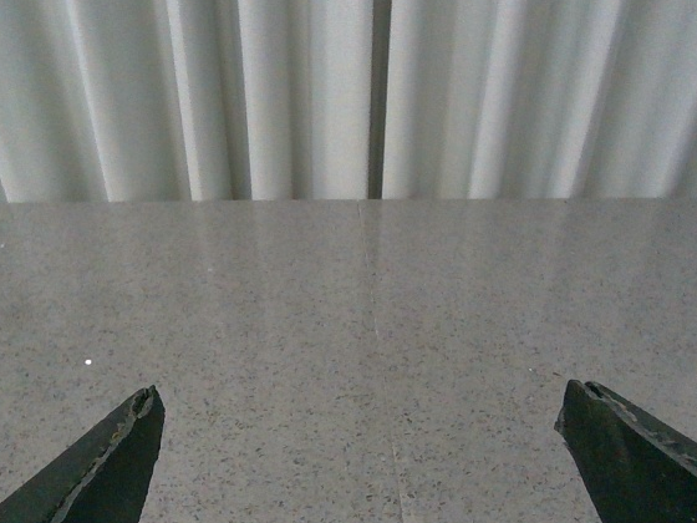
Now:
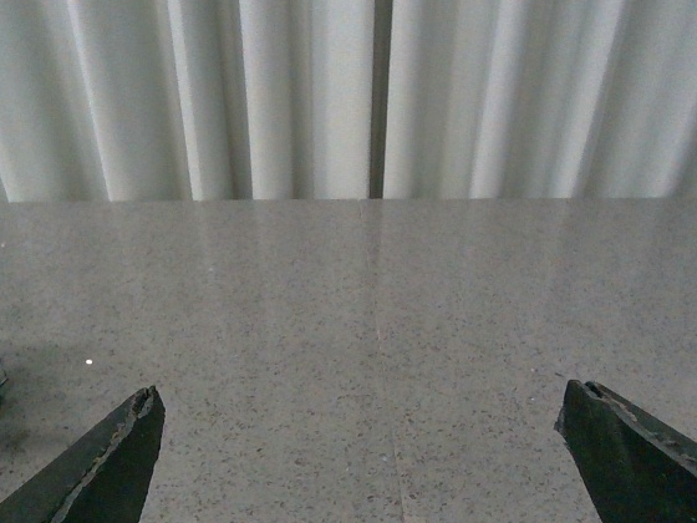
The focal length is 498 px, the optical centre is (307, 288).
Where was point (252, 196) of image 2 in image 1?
[251, 196]
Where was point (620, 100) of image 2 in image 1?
[618, 100]
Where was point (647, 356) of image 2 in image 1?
[645, 356]
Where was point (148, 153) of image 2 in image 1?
[147, 154]
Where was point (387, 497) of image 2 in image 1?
[386, 496]
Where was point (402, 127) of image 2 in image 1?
[401, 127]
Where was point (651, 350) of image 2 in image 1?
[649, 350]
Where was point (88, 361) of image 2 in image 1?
[88, 362]
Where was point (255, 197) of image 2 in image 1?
[254, 197]
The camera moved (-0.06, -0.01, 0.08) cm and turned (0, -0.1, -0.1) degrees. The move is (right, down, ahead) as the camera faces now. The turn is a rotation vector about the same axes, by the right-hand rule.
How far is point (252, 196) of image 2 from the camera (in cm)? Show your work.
Same point in image 1: (251, 196)
Lens distortion: small
Corrected for the turn = (251, 196) rotated by (0, 0.1, 0.1) degrees = (252, 196)
Parallax in x = 252 − 252 = 0 px, too small to triangulate
Depth by eye ≈ 71.7 cm
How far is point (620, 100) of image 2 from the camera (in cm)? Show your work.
Same point in image 1: (618, 100)
Lens distortion: small
Corrected for the turn = (618, 100) rotated by (0, 0.1, 0.1) degrees = (620, 100)
Parallax in x = 620 − 620 = 0 px, too small to triangulate
Depth by eye ≈ 63.4 cm
